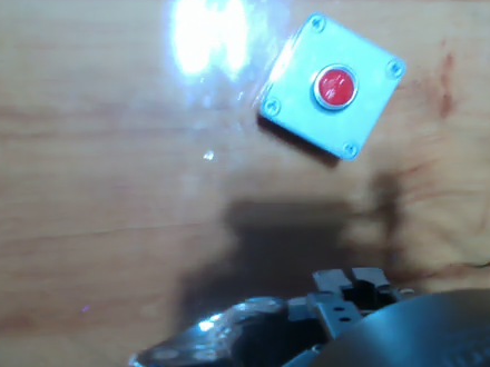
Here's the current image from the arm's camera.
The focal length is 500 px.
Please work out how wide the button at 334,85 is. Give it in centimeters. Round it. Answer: About 3 centimeters.
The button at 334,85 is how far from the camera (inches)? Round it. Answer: About 13 inches.
